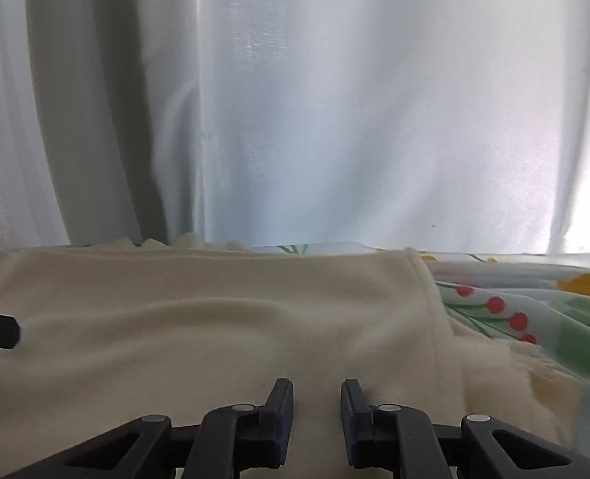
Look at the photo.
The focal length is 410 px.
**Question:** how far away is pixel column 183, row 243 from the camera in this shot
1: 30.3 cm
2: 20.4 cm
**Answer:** 1: 30.3 cm

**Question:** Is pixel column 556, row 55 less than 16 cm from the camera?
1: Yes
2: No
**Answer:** 2: No

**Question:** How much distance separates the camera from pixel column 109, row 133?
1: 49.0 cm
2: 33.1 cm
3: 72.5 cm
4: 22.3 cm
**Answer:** 2: 33.1 cm

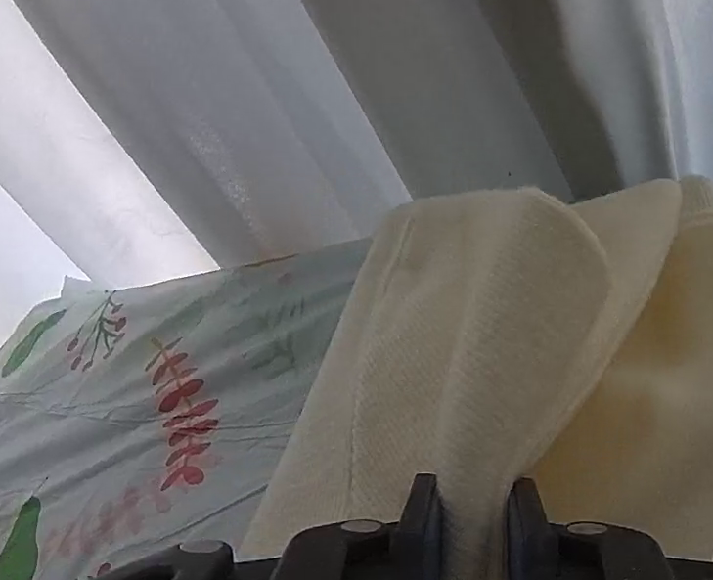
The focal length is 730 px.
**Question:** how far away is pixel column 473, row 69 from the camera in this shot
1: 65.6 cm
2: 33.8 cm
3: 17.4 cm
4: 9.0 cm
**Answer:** 2: 33.8 cm

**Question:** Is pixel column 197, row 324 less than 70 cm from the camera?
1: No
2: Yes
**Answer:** 2: Yes

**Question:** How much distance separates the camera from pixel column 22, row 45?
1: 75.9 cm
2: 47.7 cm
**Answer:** 2: 47.7 cm

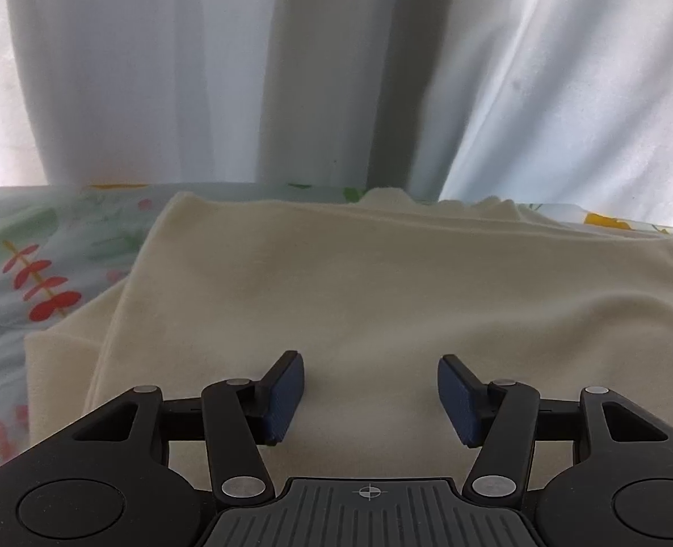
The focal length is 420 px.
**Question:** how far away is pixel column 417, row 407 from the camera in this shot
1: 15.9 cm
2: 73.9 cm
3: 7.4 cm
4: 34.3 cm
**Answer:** 1: 15.9 cm

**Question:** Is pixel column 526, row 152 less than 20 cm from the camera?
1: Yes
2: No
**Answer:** 2: No

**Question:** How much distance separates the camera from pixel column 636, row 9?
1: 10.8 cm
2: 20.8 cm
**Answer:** 2: 20.8 cm

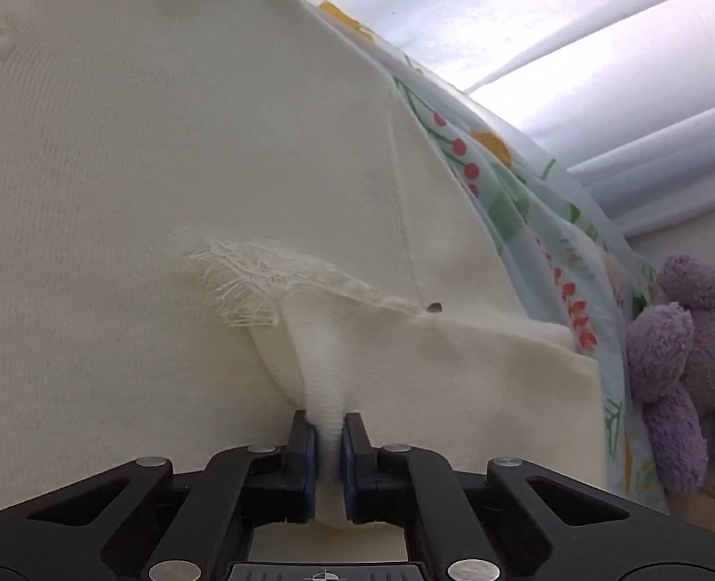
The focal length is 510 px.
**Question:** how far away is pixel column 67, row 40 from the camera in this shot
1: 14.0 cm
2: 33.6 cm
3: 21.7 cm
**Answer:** 1: 14.0 cm

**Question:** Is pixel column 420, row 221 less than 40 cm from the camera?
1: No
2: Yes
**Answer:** 2: Yes

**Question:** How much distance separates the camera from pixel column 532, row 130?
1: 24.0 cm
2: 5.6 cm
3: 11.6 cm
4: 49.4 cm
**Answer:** 4: 49.4 cm

